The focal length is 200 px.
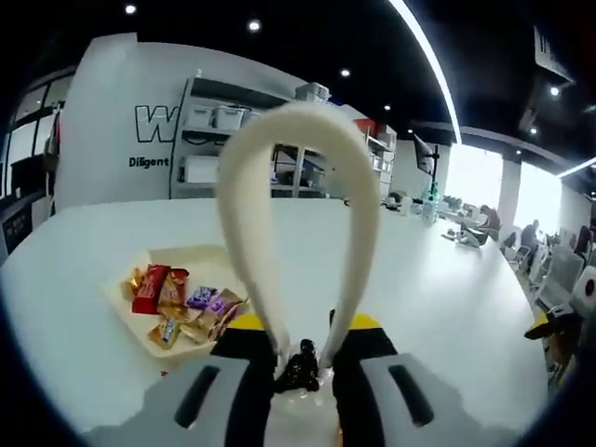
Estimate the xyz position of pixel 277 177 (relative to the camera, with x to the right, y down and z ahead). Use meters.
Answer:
(-0.380, -0.690, 2.882)

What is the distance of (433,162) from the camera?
5.663 feet

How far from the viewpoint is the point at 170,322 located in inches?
5.32

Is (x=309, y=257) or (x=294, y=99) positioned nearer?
(x=309, y=257)

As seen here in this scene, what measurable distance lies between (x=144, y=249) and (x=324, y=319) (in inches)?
13.24

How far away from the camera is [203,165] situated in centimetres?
176.5

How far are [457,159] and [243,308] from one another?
589.6 cm

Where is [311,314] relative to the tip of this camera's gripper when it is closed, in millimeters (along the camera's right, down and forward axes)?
(13, 58, 93)

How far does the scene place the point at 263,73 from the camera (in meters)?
2.204

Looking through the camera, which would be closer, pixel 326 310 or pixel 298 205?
pixel 326 310

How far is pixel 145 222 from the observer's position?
0.411 m

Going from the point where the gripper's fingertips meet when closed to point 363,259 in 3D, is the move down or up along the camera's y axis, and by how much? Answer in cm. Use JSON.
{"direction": "up", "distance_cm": 4.1}

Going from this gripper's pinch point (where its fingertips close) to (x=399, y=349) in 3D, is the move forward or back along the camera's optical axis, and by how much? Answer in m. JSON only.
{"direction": "forward", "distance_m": 0.037}

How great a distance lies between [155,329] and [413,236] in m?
0.774

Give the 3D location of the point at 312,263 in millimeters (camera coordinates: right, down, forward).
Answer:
(19, 73, 358)

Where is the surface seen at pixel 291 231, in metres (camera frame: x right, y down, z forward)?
(-0.030, 0.021, 0.523)

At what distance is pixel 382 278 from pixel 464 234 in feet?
2.177

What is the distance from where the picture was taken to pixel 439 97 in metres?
2.503

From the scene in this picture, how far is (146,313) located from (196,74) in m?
2.017

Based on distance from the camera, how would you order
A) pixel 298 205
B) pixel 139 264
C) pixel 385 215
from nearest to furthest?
pixel 139 264 < pixel 298 205 < pixel 385 215

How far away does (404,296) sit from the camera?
0.876ft

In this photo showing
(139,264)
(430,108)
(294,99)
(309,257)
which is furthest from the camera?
(430,108)

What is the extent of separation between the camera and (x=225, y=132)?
1637mm

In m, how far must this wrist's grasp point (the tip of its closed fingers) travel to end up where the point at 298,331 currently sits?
0.089

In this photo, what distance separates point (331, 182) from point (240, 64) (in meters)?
2.234

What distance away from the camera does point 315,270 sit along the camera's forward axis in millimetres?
329

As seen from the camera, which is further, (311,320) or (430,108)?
(430,108)
